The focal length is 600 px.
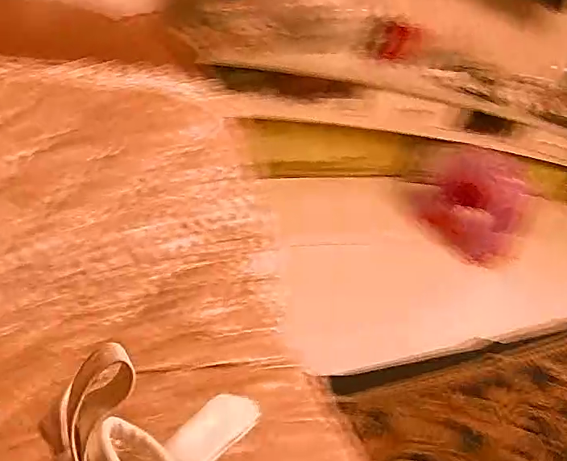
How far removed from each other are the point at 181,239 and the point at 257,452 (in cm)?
22.3

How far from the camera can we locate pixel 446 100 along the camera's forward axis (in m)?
2.011

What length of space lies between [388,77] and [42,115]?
5.029 feet

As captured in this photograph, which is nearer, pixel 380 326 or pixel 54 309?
pixel 54 309

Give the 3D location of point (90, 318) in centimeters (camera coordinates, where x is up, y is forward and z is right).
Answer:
(-7.5, 50.3, -17.0)

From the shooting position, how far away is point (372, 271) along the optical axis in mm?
1585

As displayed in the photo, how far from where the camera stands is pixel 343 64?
71.19 inches

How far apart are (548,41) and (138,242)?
8.786ft

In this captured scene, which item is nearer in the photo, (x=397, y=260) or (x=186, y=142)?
(x=186, y=142)

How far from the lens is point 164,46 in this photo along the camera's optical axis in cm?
75.7

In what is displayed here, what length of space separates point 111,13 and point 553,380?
134.8 cm

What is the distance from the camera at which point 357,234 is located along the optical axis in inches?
67.90

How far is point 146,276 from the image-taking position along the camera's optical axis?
21.28 inches

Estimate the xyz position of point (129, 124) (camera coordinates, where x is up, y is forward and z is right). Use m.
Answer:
(0.106, 0.558, -0.144)

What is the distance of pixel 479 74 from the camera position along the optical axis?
7.673ft

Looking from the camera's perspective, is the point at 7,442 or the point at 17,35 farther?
the point at 17,35

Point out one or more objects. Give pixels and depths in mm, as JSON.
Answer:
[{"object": "low cluttered cabinet", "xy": [392, 70], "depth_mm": 1948}, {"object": "patterned dark rug", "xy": [497, 417], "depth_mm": 1238}, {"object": "pale floor", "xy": [416, 304], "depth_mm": 1517}, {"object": "pink stool", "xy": [473, 207], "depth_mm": 1849}]

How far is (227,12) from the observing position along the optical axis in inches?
61.97
